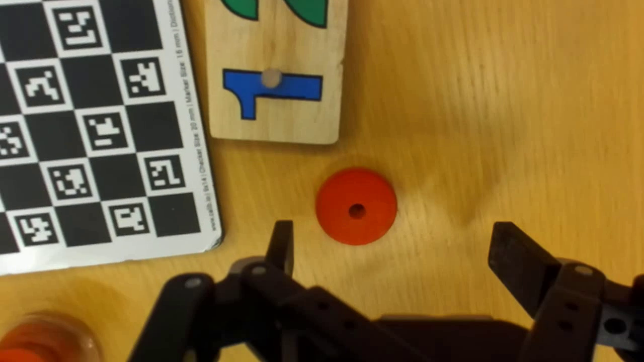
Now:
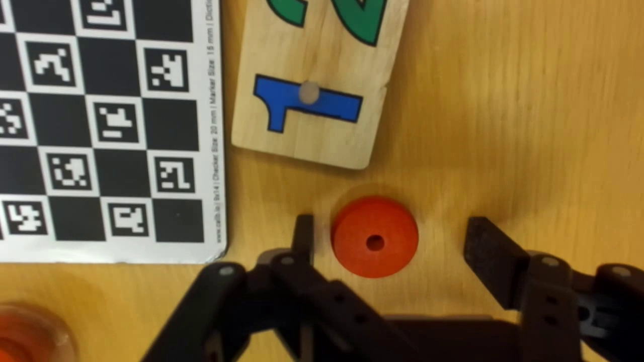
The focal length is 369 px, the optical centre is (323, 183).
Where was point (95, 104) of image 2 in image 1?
[84, 117]
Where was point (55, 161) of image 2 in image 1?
[56, 173]
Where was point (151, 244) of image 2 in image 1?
[153, 239]
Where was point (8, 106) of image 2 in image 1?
[8, 129]
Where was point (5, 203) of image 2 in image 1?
[16, 218]
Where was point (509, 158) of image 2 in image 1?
[470, 116]
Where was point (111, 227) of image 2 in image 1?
[115, 228]
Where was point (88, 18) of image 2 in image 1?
[67, 40]
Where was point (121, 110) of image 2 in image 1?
[108, 120]
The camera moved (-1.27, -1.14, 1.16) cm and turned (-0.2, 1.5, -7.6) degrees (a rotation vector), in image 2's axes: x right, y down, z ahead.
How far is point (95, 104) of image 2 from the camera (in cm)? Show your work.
Match in image 1: (84, 117)
Lens distortion: small
Corrected for the turn = (84, 117) rotated by (0.2, -1.5, 7.6) degrees = (81, 82)
Shift in y = 82 - 104 = -22 px
Pixels from centre = 82 - 183 = -101 px
Depth = (focal length * move down - pixels from centre * move ahead) / shift = (369 * (-1.14) - (-101) * 1.16) / (-22) = (-420.66 - (-117.16)) / (-22) = -303.5 / (-22) = 13.8 cm
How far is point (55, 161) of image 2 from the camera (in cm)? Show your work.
Match in image 1: (56, 173)
Lens distortion: small
Corrected for the turn = (56, 173) rotated by (0.2, -1.5, 7.6) degrees = (45, 135)
Shift in y = 135 - 161 = -26 px
Pixels from centre = 135 - 183 = -48 px
Depth = (focal length * move down - pixels from centre * move ahead) / shift = (369 * (-1.14) - (-48) * 1.16) / (-26) = (-420.66 - (-55.68)) / (-26) = -364.98 / (-26) = 14.0 cm
